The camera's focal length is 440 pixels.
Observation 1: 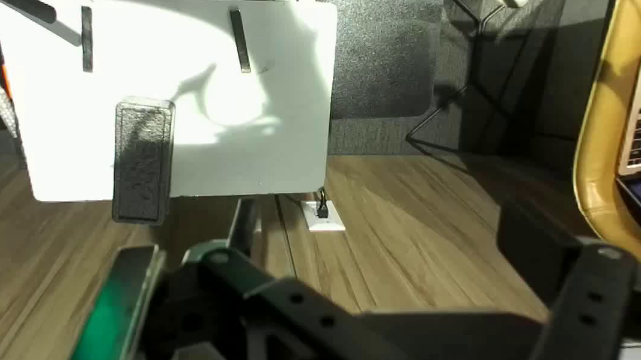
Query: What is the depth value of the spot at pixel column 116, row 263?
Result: Around 10.7 cm
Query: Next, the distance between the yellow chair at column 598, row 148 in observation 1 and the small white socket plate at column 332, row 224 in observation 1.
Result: Around 51.3 cm
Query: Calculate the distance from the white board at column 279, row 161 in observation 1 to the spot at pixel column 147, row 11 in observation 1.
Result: Around 18.8 cm
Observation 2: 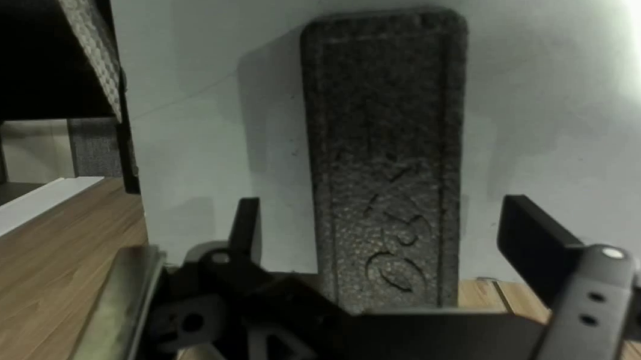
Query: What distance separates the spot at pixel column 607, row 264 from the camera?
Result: Around 11.6 cm
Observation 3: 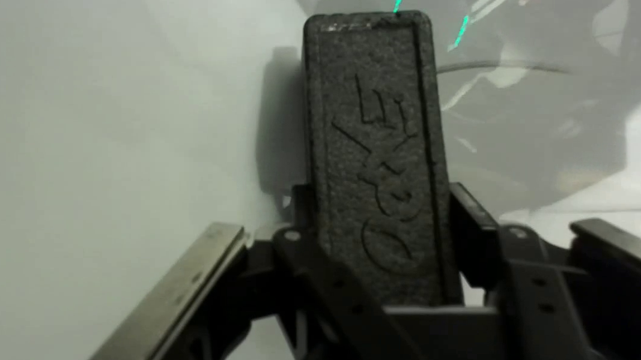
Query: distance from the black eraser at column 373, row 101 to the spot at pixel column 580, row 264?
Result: Around 8.3 cm
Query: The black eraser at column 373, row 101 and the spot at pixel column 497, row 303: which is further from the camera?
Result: The black eraser at column 373, row 101
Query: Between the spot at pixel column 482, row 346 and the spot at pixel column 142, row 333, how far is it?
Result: Around 6.7 cm
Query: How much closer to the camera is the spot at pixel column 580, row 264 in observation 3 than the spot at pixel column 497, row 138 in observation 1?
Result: 131.0 cm
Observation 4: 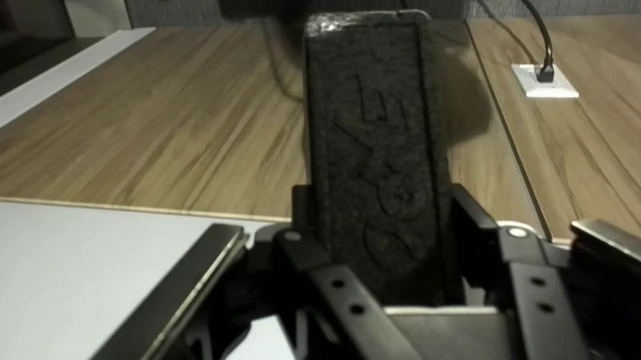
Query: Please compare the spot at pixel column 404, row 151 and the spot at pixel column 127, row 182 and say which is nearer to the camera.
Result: The spot at pixel column 404, row 151
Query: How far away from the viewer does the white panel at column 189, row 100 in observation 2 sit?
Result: Around 17.6 cm
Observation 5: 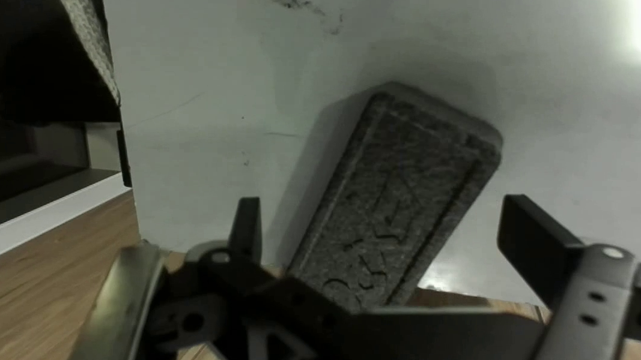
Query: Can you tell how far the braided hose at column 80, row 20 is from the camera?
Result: Around 22.6 cm
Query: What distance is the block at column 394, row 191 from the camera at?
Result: Around 16.9 cm
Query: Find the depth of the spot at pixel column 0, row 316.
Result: Around 63.9 cm
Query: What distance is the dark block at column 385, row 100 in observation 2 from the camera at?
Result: Around 14.4 cm
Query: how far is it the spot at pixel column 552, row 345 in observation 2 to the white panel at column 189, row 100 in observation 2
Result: Around 14.7 cm
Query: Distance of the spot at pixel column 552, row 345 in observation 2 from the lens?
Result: Around 8.0 cm
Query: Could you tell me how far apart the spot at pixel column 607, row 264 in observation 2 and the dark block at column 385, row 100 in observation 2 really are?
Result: Around 7.6 cm
